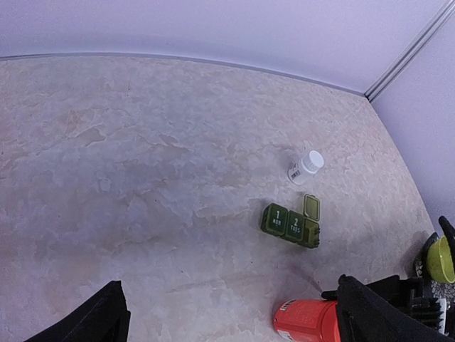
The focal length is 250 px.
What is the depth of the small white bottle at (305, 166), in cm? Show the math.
Real size ~ 3.0 cm
Opposite edges: (300, 160), (312, 175)
Apparent size = sqrt((312 - 300)**2 + (175 - 160)**2) = 19 px
Depth = focal length * real size / apparent size = 250 * 3.0 / 19 = 39.5 cm
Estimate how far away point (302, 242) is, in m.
0.329
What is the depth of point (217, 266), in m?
0.286
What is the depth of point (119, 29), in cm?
39.6
